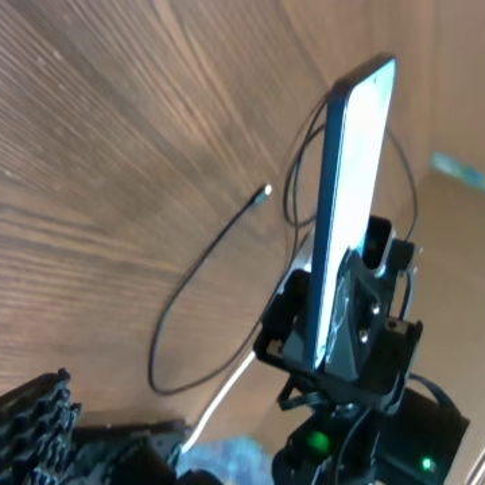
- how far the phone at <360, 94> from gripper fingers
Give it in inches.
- 4.7 inches
